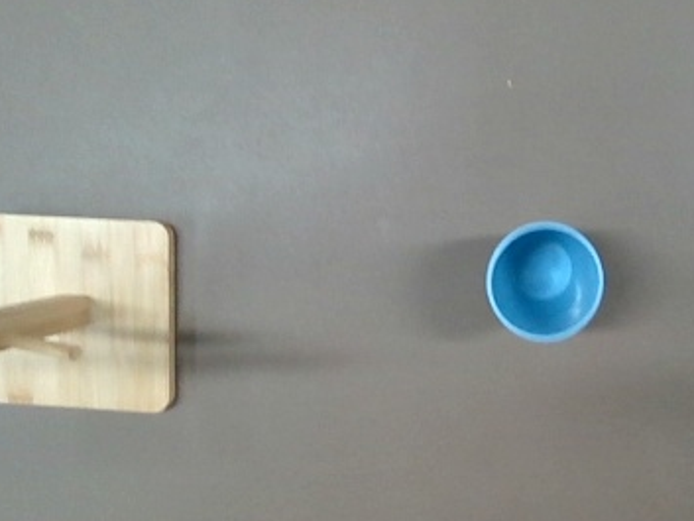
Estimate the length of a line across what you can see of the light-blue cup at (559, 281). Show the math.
Actual size ≈ 8.9 cm
Edge pixels: (486, 281), (604, 281)
Size in pixels = 604 − 486 = 118 px
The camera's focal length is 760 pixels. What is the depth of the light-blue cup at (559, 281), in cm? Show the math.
Depth = focal length × actual size ÷ size in pixels = 760 × 8.9 ÷ 118 = 57.3 cm
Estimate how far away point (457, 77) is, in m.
0.60
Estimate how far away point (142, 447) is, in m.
0.65
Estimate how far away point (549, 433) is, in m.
0.63
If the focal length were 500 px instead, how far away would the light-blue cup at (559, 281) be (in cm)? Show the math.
Depth = focal length × actual size ÷ size in pixels = 500 × 8.9 ÷ 118 = 37.7 cm
